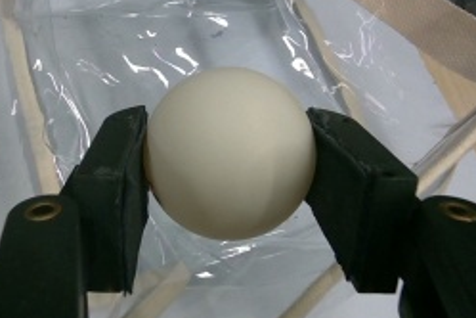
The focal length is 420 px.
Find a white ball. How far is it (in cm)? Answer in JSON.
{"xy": [230, 150], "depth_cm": 8.2}
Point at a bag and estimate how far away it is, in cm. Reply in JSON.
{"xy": [115, 6], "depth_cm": 32.4}
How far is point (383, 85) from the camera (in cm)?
35.8
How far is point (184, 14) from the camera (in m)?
0.339
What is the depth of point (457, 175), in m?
0.341
